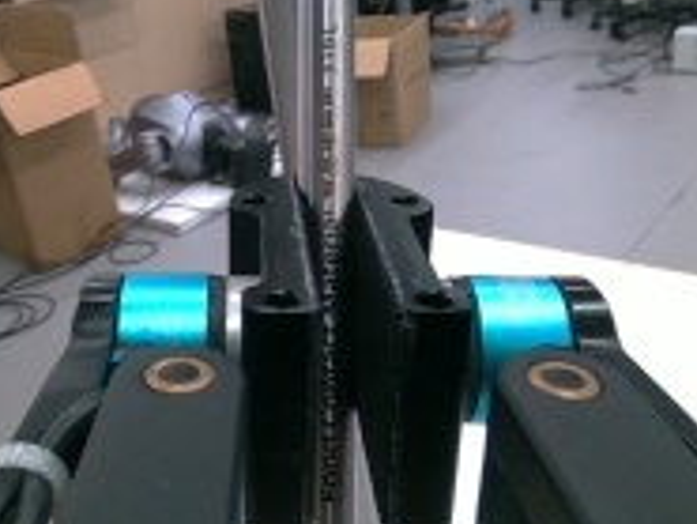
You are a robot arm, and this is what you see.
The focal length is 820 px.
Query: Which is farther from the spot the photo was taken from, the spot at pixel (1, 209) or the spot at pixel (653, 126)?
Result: The spot at pixel (653, 126).
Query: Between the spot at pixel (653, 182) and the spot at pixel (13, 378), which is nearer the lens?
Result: The spot at pixel (13, 378).
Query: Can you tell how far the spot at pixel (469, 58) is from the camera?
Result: Approx. 374 cm.
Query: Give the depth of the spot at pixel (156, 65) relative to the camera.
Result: Approx. 296 cm.
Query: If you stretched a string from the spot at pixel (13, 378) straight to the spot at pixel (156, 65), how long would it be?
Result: Approx. 159 cm.
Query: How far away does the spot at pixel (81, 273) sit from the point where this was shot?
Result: Approx. 214 cm.
